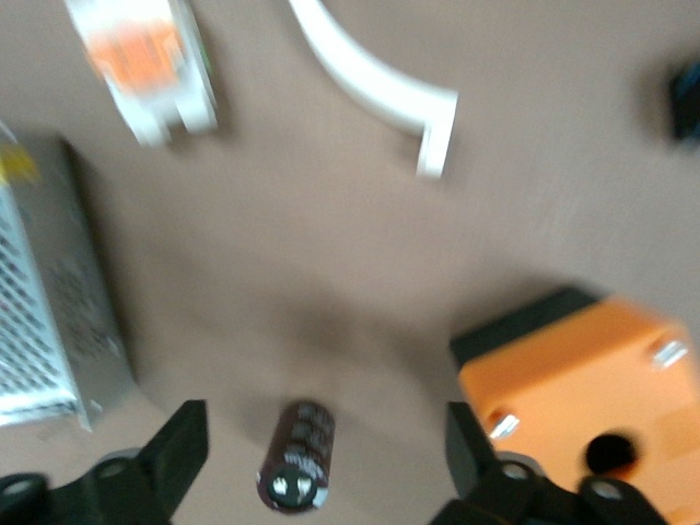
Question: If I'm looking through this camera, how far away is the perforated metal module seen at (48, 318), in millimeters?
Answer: 165 millimeters

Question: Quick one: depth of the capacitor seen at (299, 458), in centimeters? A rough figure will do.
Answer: 17 centimeters

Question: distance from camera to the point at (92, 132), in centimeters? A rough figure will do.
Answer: 19 centimeters

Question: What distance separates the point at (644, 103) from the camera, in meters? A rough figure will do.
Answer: 0.18 meters

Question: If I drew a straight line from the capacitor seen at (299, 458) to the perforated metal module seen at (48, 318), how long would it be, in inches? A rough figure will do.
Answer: 4 inches

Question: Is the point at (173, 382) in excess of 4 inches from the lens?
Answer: yes

